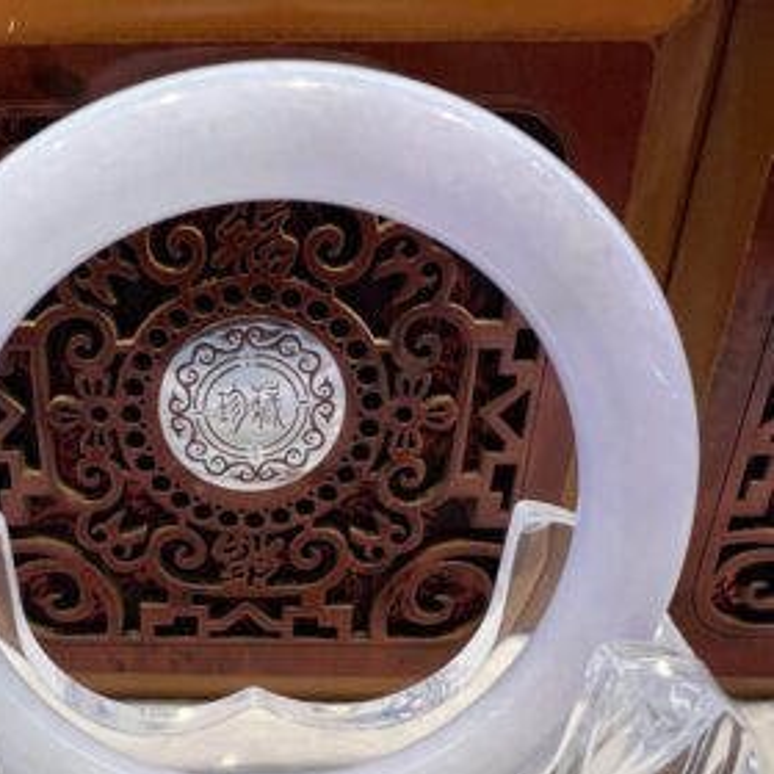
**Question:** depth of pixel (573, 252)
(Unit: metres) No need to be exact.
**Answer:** about 0.17 m

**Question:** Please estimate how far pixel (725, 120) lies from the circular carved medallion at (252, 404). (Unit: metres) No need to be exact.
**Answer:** about 0.06 m

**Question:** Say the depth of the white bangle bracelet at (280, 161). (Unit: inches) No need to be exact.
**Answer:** about 6 in

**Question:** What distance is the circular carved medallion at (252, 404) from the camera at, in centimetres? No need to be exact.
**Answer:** about 21 cm

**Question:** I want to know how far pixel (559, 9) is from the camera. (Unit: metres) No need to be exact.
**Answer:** about 0.19 m

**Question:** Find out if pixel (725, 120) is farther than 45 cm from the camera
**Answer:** no

